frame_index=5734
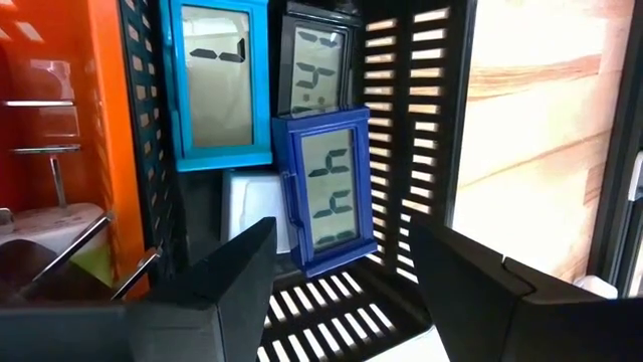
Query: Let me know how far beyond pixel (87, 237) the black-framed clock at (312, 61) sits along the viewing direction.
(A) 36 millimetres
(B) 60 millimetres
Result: B
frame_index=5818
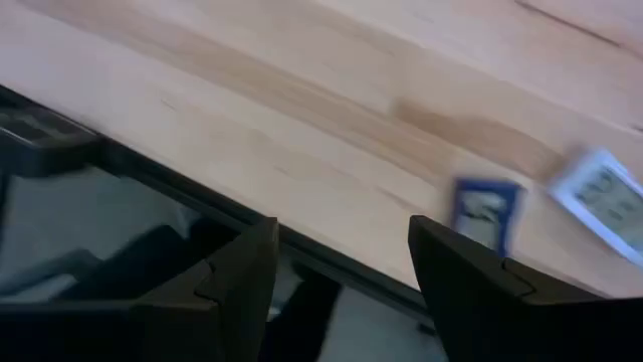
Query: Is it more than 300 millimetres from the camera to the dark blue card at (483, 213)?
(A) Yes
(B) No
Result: B
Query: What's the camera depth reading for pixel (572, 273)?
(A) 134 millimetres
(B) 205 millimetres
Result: B
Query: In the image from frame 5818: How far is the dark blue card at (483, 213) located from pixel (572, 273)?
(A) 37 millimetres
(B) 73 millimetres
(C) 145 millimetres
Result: B
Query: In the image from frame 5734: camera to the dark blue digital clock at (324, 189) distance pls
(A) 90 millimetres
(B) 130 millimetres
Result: B
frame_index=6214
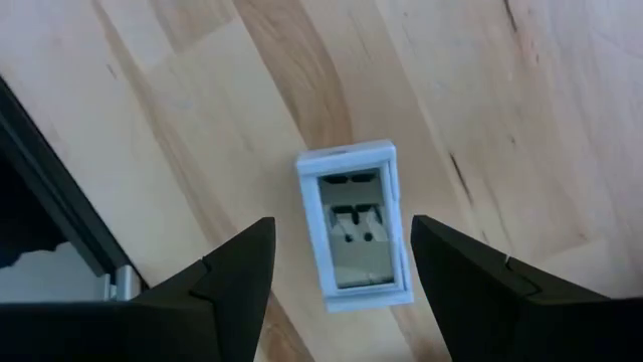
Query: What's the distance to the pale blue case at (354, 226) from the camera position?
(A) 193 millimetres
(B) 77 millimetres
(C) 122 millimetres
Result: C
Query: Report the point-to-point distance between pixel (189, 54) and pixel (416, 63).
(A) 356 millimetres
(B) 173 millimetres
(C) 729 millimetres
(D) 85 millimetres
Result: D
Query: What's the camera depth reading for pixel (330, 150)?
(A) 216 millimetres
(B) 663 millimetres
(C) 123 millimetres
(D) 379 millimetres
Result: C
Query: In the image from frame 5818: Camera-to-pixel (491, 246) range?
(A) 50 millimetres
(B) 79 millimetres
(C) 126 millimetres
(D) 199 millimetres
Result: D
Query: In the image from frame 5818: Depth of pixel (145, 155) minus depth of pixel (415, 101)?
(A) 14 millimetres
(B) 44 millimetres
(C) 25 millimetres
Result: B
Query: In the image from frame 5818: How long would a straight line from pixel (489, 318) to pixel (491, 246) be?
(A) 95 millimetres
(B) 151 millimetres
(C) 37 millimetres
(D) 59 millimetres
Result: B
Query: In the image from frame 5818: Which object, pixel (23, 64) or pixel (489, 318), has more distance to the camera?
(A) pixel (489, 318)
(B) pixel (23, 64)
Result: B
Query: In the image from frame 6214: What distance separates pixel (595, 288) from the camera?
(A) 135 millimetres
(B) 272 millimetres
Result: A
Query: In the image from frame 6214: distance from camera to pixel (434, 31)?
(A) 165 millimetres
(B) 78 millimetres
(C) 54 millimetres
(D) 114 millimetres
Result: D
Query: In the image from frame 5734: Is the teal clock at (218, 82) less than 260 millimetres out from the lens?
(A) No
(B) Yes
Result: B
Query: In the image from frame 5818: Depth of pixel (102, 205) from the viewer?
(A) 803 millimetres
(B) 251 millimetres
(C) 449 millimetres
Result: B
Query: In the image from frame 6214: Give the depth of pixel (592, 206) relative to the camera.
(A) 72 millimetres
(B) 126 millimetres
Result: B
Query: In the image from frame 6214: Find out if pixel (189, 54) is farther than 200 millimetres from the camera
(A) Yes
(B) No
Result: B
